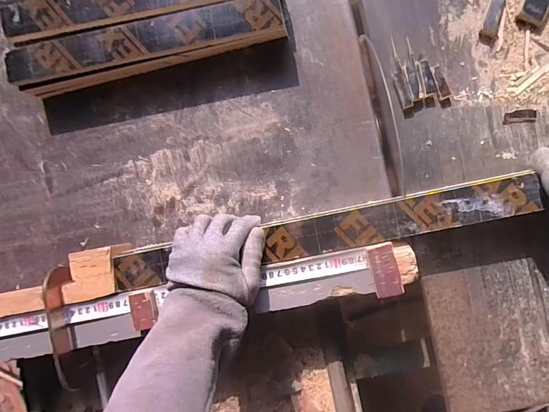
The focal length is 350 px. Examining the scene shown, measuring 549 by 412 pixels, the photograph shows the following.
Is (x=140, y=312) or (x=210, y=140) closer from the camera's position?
(x=140, y=312)

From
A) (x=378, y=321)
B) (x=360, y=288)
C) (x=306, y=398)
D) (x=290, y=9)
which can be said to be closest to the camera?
(x=360, y=288)

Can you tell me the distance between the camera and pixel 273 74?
49.0 centimetres

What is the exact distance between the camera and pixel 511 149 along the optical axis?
43.9 centimetres

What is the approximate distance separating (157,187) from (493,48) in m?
0.512

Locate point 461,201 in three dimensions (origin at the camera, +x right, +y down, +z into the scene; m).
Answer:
(0.227, -0.006, 0.399)

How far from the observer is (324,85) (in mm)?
475

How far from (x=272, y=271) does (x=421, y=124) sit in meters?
0.281

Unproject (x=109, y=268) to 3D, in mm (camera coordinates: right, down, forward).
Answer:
(-205, 77, 471)

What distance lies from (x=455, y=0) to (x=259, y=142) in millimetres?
337

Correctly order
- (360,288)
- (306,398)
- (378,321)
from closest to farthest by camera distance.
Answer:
(360,288) < (306,398) < (378,321)

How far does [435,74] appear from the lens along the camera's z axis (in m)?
0.450

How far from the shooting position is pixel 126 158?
52.9 cm

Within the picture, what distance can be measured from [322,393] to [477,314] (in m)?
0.256

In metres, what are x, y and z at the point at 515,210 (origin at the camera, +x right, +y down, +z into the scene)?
(0.289, 0.006, 0.387)

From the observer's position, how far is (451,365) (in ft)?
1.500

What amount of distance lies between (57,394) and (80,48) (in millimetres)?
531

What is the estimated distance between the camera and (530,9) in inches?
16.36

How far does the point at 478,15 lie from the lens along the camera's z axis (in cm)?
44.0

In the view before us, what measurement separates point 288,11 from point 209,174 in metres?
0.256

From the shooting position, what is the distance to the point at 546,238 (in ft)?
1.413

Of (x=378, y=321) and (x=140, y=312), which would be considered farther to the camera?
(x=378, y=321)
